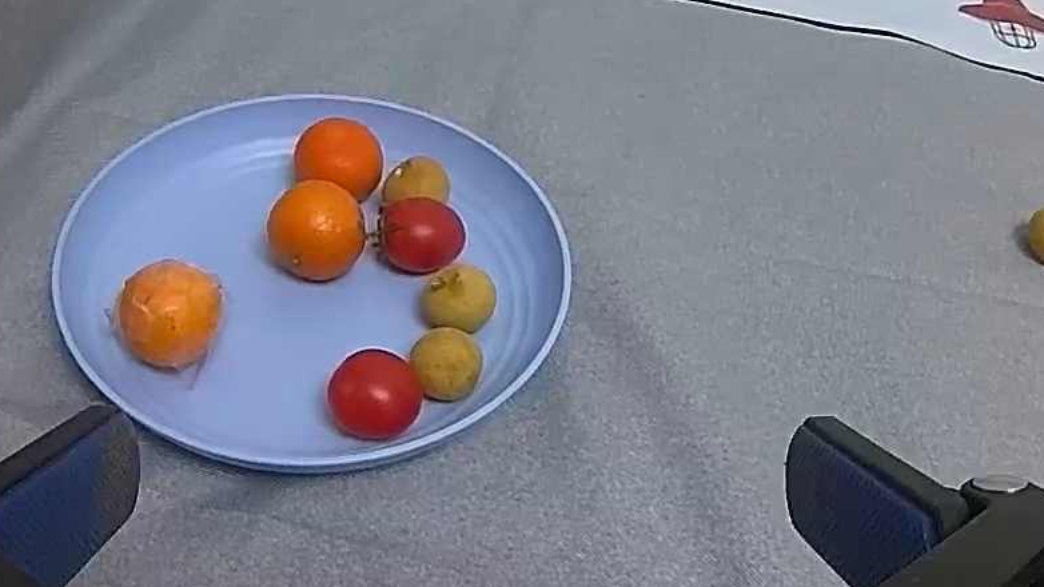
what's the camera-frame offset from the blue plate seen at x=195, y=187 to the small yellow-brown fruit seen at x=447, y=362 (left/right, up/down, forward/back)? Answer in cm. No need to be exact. 11 cm right, then 6 cm down, then 8 cm back
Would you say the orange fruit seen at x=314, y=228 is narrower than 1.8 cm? Nope
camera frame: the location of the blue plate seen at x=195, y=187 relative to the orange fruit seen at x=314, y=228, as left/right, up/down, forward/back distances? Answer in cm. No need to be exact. 6 cm left, then 2 cm up, then 4 cm forward
